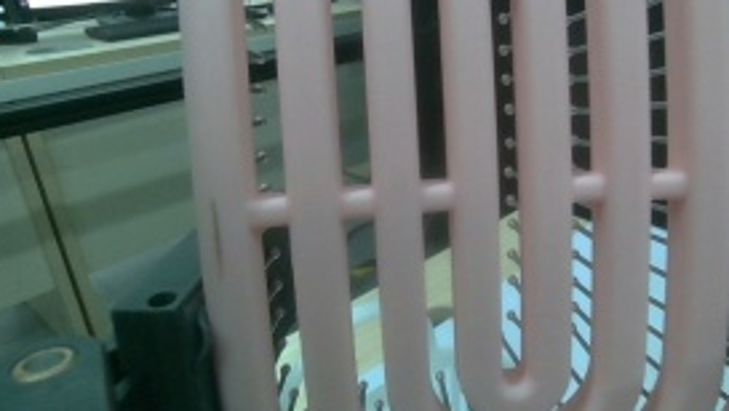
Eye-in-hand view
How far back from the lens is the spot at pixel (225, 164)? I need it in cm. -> 6.9 cm
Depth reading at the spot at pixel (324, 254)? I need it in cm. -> 6.9 cm
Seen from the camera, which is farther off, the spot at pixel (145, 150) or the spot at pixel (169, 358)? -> the spot at pixel (145, 150)
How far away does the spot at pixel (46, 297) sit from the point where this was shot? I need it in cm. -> 145.4 cm
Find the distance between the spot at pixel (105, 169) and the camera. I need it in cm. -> 136.0 cm
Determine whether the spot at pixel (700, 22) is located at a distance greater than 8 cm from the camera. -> no
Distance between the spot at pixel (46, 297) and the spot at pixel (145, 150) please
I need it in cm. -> 41.6 cm
